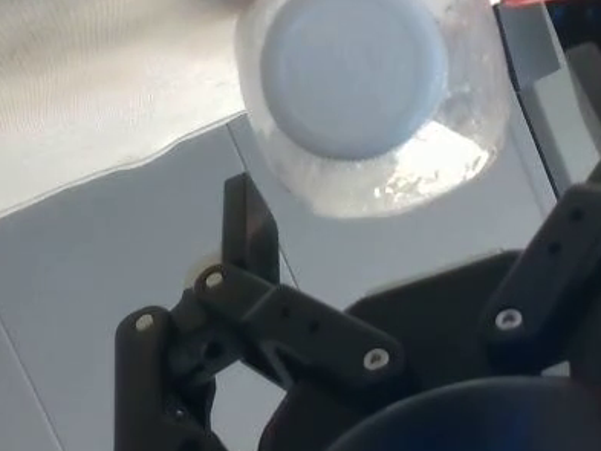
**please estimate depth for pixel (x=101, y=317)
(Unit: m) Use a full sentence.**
Relative to the camera, pixel (x=101, y=317) sits at a depth of 1.14 m.

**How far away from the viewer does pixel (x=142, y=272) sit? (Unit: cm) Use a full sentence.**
Pixel (x=142, y=272) appears at a camera distance of 115 cm.

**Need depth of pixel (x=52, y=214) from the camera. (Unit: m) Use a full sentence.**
Looking through the camera, pixel (x=52, y=214) is about 1.11 m away.

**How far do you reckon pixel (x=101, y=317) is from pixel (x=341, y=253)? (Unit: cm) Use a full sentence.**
Going straight from pixel (x=101, y=317) to pixel (x=341, y=253) covers 31 cm.

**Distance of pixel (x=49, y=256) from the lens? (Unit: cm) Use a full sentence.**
Seen from the camera, pixel (x=49, y=256) lies at a depth of 112 cm.

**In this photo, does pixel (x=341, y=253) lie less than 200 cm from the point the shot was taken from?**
yes

